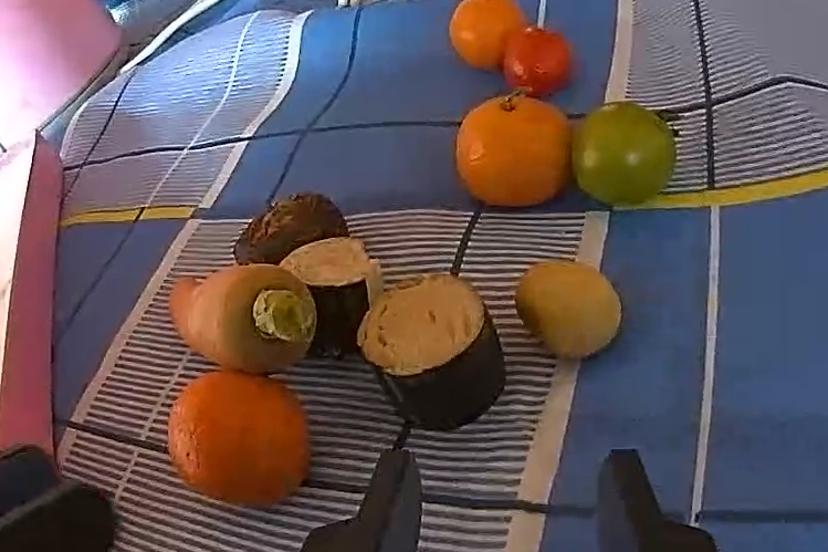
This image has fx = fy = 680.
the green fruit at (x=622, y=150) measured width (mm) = 32
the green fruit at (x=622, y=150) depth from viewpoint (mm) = 202
